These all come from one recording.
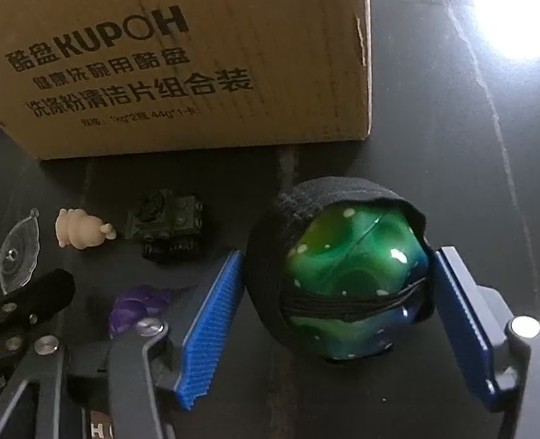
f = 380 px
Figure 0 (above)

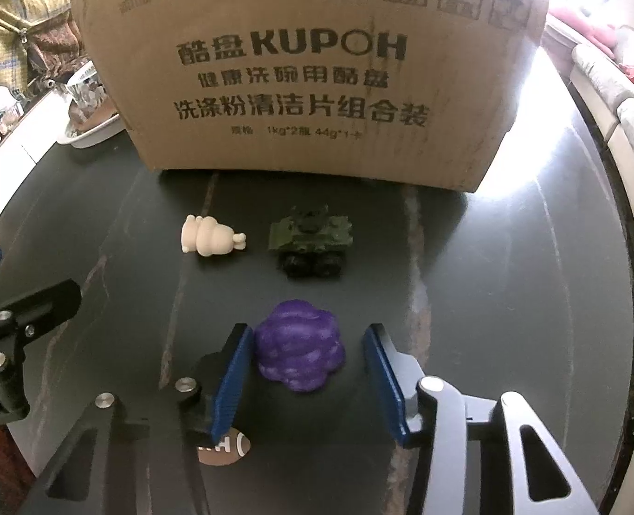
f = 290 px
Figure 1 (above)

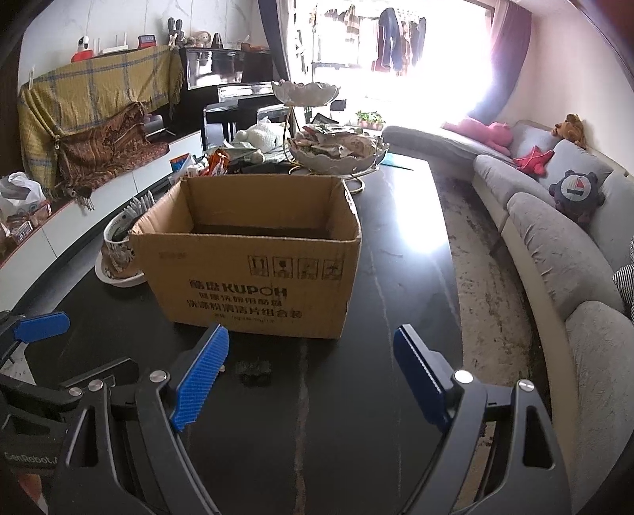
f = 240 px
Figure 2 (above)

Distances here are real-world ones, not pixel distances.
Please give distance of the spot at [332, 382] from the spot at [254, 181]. ~10.7 inches
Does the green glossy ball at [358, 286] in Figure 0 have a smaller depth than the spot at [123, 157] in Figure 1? yes
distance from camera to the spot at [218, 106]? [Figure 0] ~6.4 inches
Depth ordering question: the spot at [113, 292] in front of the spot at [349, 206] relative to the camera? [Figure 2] no
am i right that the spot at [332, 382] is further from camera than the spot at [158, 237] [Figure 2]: yes
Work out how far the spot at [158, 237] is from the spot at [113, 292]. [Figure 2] ~10.4 inches
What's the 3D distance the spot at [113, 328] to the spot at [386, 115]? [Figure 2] ~151.9 inches
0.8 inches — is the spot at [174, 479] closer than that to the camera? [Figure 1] no
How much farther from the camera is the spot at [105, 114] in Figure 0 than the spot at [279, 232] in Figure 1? 1.6 inches
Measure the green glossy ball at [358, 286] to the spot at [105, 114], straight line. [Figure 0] ~6.0 inches
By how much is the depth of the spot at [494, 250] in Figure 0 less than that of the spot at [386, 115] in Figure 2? 114.7 inches
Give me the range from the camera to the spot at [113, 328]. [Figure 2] ~10.9 inches
